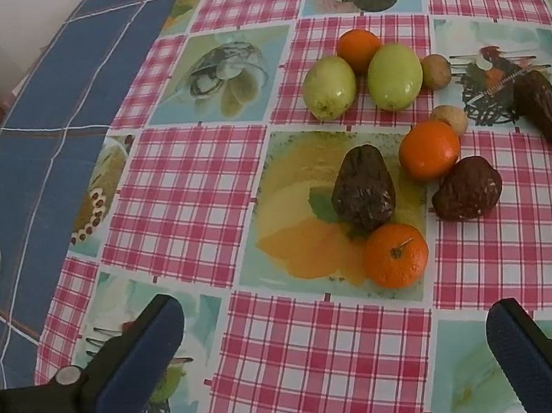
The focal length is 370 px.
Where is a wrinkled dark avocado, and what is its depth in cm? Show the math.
Pixel: (363, 184)
Opposite edges: (331, 202), (392, 178)
Size in the image = √((392 − 331)² + (202 − 178)²) = 66 px
True size ≈ 3.8 cm
Distance = focal length × true size ÷ size in the image = 370 × 3.8 ÷ 66 = 21.3 cm
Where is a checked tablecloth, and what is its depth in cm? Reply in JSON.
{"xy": [326, 366], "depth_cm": 19.3}
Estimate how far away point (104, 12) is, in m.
0.441
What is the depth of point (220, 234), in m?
0.243
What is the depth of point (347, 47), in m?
0.266
